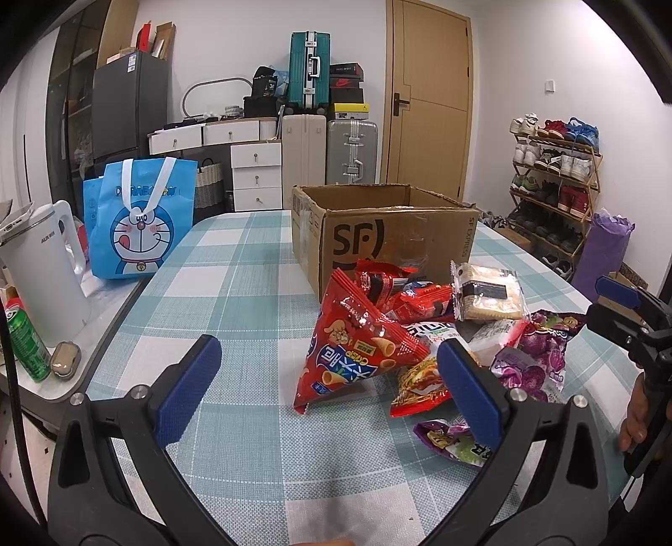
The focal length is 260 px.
- closest to cam between point (462, 66) and point (238, 53)?
= point (238, 53)
- What's the distance from my viewpoint to point (249, 330), in feet? A rough figure will do.
= 1
- From point (238, 53), how far is point (254, 147), in feet? A rough figure will do.
= 3
- how far away is point (161, 94) from point (462, 66)
In feet, please. A rough figure will do.
= 10
- So how far away from us is point (161, 94) in this picture, in feet? A rough figure will do.
= 5
- Tell me how far it is between point (234, 100) and point (249, 330). In feet, please. A rough figure will do.
= 7
